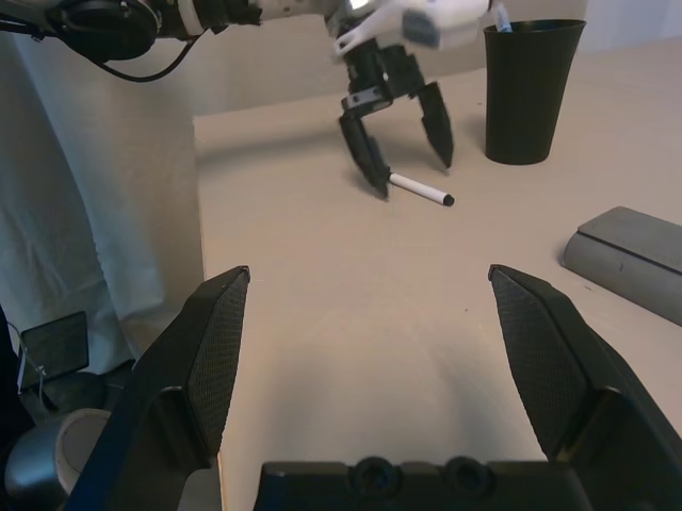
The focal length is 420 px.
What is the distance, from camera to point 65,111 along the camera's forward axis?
95.6cm

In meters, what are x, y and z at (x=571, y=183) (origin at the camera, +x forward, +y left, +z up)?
(0.366, -0.208, 0.063)

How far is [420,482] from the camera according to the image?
61 millimetres

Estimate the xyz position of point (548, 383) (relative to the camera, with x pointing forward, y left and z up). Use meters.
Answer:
(0.092, -0.047, -0.028)

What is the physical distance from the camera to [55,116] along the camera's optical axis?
3.182 feet

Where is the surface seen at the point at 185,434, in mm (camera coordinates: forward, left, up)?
(84, 30, -36)

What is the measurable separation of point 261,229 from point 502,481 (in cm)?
31.6

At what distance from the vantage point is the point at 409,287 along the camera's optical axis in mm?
272

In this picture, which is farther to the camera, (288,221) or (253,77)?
(253,77)

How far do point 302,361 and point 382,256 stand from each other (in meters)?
0.108

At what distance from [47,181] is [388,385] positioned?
1.136m

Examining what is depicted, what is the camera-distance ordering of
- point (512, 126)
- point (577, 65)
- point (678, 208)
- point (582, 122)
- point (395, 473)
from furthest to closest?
point (577, 65)
point (582, 122)
point (512, 126)
point (678, 208)
point (395, 473)

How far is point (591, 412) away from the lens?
7.9 centimetres

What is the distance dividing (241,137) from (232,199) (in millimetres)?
208

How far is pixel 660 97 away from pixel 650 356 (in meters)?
0.512

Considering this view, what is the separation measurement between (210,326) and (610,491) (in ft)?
0.281

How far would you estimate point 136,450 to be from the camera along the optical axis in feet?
0.226

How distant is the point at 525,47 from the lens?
0.358 metres

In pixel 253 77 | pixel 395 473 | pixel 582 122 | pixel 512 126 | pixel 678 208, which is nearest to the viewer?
pixel 395 473

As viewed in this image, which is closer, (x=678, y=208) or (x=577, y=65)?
(x=678, y=208)

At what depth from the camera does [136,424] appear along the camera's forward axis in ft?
0.233

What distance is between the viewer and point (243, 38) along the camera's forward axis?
3.261 feet

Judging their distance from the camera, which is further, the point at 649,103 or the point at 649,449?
the point at 649,103
